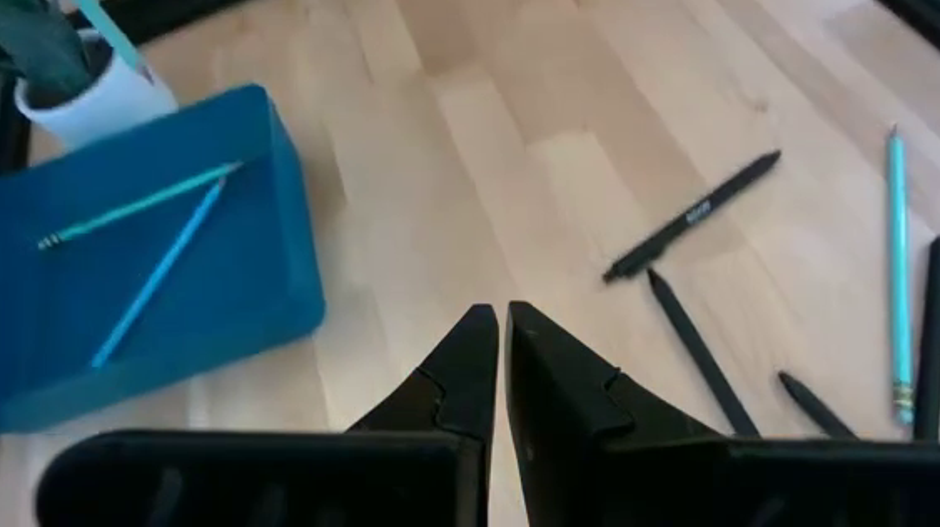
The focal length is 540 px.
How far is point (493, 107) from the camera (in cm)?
42.6
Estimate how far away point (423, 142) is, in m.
0.424
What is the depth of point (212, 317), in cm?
38.6
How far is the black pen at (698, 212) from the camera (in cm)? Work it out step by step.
Actual size ≈ 14.4 cm
Opposite edges: (606, 282), (779, 152)
Size in the image = √((779 − 606)² + (282 − 152)²) = 216 px
Distance = focal length × actual size / size in the image = 540 × 14.4 / 216 = 36.0 cm
